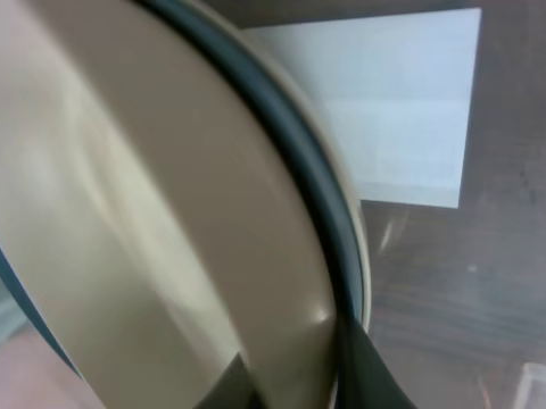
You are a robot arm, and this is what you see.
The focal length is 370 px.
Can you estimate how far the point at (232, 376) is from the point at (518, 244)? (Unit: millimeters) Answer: Approximately 134 mm.
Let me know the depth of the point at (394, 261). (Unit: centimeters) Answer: Approximately 17.1 cm.
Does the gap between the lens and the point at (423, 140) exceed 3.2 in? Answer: Yes.
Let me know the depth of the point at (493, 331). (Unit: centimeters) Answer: Approximately 16.4 cm.
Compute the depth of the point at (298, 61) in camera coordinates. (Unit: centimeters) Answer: Approximately 15.4 cm.
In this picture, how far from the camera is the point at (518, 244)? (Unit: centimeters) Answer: Approximately 14.5 cm.
